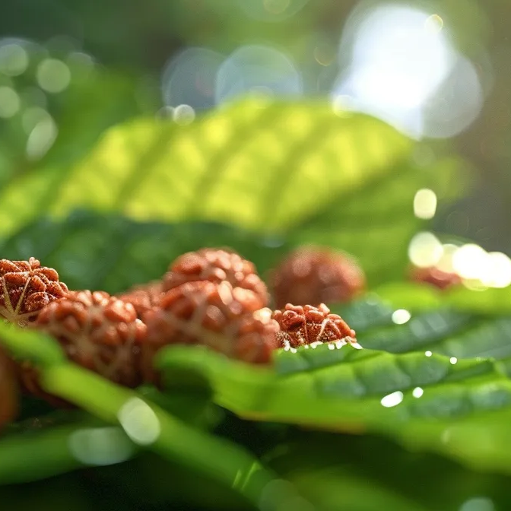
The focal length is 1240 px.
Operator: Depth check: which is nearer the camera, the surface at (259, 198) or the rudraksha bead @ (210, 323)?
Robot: the rudraksha bead @ (210, 323)
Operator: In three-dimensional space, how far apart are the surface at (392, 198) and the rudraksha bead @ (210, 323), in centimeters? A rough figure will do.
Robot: 14 cm
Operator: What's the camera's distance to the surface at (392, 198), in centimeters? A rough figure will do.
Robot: 32 cm
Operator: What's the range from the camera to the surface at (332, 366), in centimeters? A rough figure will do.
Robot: 17 cm
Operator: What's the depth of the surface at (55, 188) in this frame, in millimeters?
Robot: 286 mm
